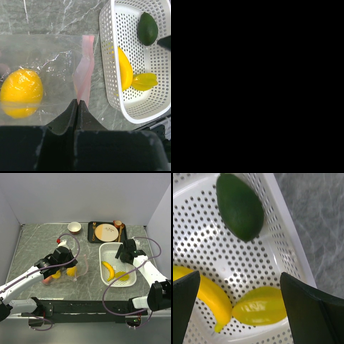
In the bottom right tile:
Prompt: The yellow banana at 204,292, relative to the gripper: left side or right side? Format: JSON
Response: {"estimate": "left"}

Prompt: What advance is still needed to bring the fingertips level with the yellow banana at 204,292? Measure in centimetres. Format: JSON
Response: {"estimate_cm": 2.1}

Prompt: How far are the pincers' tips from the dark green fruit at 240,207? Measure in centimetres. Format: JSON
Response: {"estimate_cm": 8.9}

